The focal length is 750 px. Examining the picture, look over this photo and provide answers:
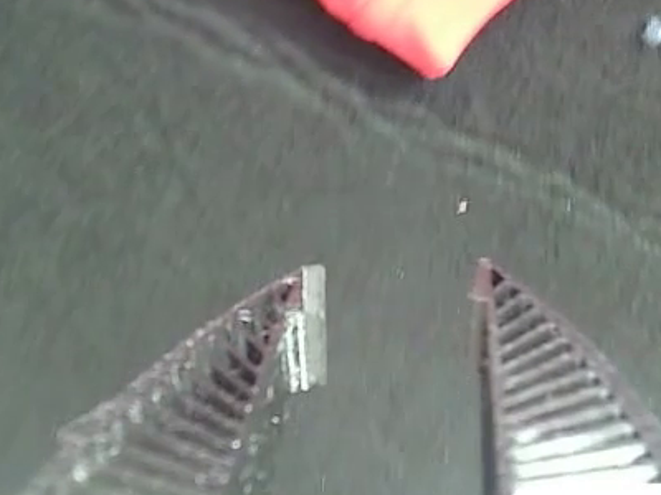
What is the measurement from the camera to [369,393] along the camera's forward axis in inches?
9.66

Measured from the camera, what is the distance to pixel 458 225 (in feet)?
0.723

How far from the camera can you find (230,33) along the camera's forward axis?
0.218 metres

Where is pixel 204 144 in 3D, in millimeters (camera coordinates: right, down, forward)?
(-39, -32, 231)

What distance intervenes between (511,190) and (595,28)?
5.0cm

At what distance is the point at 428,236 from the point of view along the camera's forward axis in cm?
22.4

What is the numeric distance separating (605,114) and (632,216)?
0.031 metres

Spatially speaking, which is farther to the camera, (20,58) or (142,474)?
(20,58)

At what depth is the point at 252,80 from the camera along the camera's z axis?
22.1cm

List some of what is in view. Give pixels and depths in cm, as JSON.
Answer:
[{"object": "black table", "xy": [78, 169], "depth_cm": 24.5}]

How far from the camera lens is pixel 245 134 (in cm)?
22.7

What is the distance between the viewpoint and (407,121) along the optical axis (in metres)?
0.214

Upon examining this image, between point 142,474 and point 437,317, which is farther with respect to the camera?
point 437,317

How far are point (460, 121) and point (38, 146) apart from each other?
13.4 cm

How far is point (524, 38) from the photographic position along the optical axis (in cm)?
19.9

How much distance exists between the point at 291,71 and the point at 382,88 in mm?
27

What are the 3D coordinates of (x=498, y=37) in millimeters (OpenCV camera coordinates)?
(46, -58, 201)

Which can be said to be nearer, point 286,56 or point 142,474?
point 142,474
